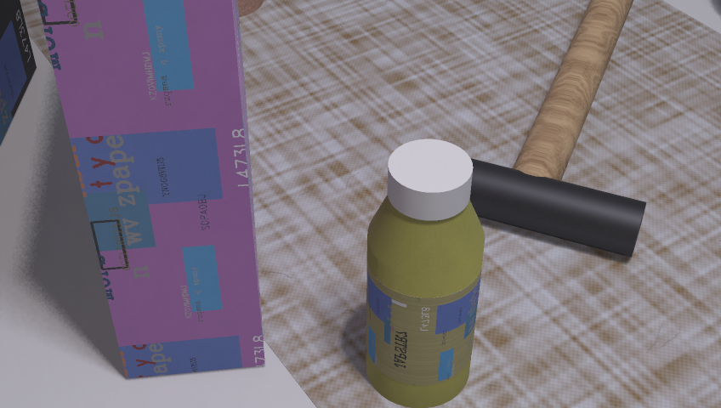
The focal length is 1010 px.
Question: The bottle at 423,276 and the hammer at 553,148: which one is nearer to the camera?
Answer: The bottle.

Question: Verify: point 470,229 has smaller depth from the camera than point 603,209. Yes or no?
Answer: Yes.

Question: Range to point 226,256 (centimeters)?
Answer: 38.5cm.

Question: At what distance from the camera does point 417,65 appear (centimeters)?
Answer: 60.2cm.

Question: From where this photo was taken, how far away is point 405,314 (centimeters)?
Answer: 37.9cm.

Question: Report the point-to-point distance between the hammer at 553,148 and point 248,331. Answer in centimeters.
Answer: 18.6cm.

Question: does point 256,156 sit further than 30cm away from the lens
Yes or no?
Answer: Yes.

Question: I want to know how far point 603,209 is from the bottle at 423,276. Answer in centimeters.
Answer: 14.0cm.

